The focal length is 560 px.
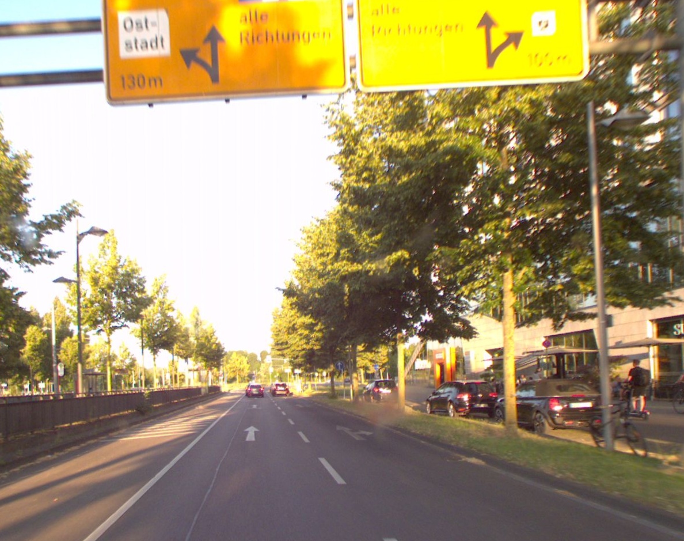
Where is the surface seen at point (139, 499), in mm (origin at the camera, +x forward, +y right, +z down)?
(6886, -2760, 3035)

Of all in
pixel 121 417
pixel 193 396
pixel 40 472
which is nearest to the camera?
pixel 40 472

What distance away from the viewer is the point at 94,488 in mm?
7674

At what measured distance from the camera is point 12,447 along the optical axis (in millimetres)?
10552

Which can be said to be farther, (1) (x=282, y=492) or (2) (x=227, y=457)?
(2) (x=227, y=457)

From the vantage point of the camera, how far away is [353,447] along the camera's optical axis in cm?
1340

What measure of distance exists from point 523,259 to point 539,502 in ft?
26.2

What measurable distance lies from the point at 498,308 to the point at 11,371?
61485mm

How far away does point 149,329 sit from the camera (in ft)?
98.4

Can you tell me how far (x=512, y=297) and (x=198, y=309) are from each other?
41489 millimetres

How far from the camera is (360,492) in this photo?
7686 mm

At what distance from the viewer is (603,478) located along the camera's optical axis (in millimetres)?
8006

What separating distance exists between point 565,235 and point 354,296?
754 cm

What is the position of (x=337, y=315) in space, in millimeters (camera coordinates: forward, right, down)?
(22428, -291, 1766)

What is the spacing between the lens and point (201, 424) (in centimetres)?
2072

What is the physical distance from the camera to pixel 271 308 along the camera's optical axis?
6158 centimetres

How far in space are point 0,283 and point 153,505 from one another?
8223mm

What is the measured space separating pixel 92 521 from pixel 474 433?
33.9 feet

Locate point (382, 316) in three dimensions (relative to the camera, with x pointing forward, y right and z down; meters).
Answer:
(24.63, 1.58, 1.97)

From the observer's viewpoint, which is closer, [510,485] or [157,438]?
[510,485]

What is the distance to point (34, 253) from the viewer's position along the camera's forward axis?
471 inches

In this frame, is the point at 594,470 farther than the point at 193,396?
No

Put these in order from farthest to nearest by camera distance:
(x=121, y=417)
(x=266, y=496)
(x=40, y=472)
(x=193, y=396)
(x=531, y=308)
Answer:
(x=193, y=396) → (x=121, y=417) → (x=531, y=308) → (x=40, y=472) → (x=266, y=496)
